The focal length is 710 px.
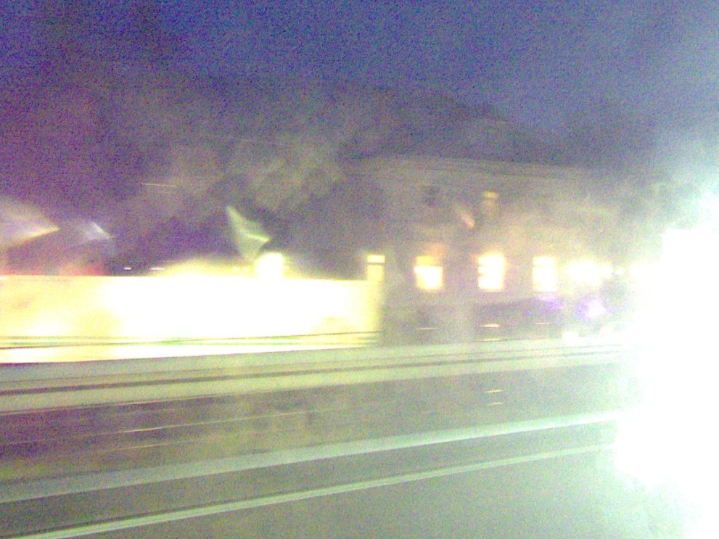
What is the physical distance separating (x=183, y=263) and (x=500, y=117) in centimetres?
2527

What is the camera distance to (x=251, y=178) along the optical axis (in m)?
25.9

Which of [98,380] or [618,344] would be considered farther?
[618,344]

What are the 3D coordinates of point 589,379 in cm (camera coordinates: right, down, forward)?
(271, 124, 839)

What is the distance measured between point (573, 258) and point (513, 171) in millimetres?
7299

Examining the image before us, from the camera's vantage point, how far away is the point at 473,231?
4057 cm

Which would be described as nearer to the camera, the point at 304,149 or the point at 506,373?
the point at 506,373

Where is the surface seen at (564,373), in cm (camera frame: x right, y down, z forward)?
(225, 110, 782)

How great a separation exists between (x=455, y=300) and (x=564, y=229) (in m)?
12.5

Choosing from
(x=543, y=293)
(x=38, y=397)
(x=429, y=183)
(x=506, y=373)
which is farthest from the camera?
(x=543, y=293)

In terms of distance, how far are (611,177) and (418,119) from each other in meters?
16.8

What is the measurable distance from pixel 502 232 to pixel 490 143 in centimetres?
537

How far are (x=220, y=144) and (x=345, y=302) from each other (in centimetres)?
720

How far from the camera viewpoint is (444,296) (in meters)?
43.0

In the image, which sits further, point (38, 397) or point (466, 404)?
point (38, 397)

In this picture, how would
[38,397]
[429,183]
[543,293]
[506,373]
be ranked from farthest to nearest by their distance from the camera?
[543,293], [429,183], [38,397], [506,373]

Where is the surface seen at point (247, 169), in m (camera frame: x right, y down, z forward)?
(-4.04, -3.50, 25.96)

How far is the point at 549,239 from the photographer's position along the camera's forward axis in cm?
4606

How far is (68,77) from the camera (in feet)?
30.7

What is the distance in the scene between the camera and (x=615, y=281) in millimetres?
78628

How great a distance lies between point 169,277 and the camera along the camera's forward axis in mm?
25561

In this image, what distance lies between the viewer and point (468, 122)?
44024 mm

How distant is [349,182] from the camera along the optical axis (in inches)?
1803
